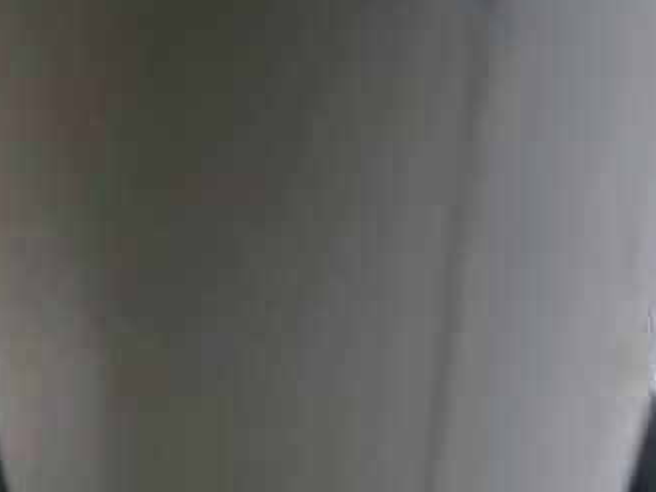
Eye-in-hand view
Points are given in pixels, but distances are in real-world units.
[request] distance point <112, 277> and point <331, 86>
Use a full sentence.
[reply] Taking depth into account, point <112, 277> and point <331, 86> are 2.0 centimeters apart.
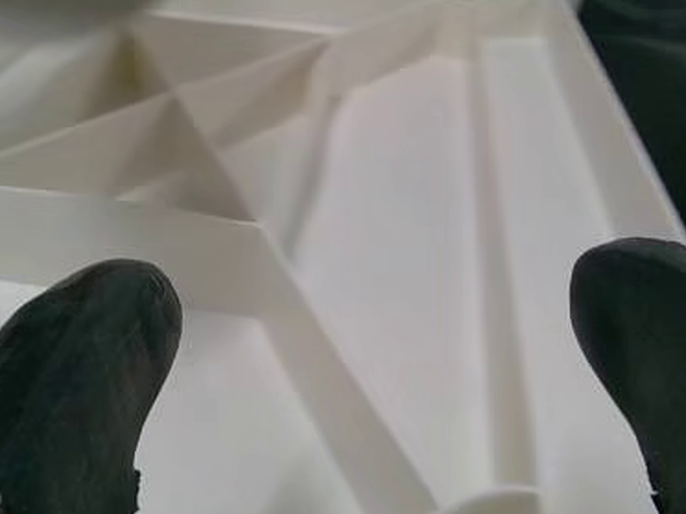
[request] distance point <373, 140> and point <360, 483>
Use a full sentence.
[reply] Taking depth into account, point <373, 140> and point <360, 483> are 19.4 centimeters apart.
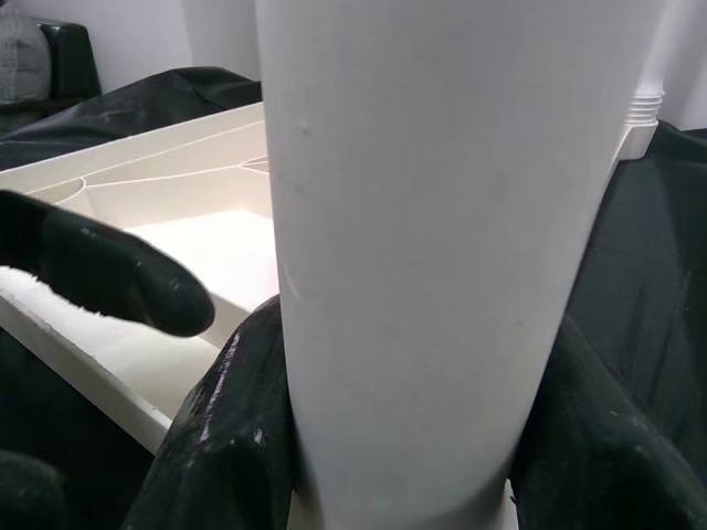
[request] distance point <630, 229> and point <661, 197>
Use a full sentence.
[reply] Taking depth into account, point <630, 229> and point <661, 197> are 8.0 centimeters apart.
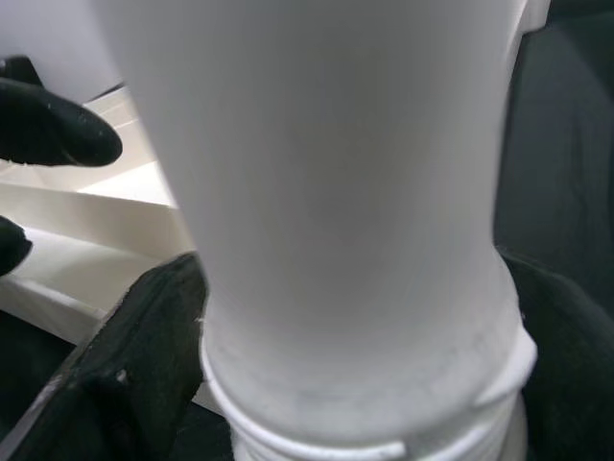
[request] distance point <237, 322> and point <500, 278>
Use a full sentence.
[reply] Taking depth into account, point <237, 322> and point <500, 278> are 4.4 centimeters apart.
